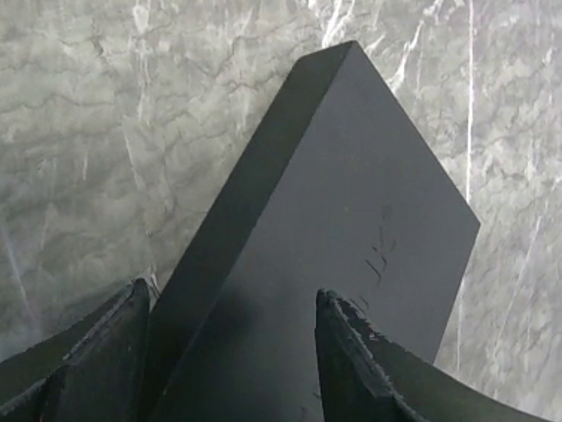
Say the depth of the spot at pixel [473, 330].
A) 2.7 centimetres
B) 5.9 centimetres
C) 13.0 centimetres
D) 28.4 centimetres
D
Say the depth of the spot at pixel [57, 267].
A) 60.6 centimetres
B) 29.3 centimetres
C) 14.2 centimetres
C
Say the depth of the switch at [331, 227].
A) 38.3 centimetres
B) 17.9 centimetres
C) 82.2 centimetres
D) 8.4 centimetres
B
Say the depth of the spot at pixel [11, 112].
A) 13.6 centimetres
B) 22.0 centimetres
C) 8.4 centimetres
A
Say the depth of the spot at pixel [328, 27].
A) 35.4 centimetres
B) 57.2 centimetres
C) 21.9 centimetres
C
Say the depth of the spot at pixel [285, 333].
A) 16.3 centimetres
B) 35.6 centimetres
A
